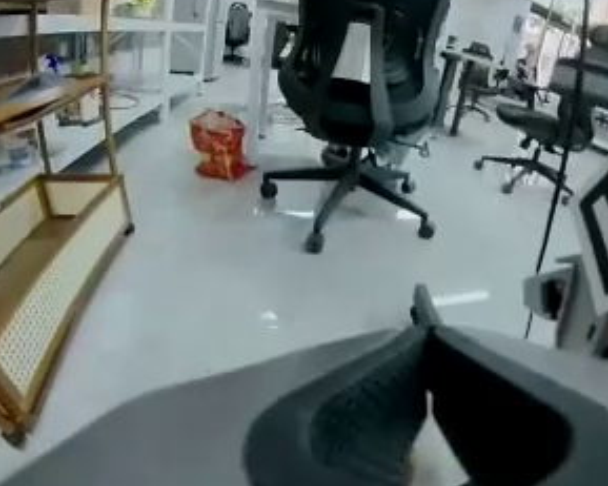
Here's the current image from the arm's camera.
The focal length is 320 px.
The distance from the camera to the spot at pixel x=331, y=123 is 84.8 cm.
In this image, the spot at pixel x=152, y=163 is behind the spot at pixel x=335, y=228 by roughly 33.7 cm.
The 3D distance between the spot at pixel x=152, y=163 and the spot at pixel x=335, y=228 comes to 91.2 cm.
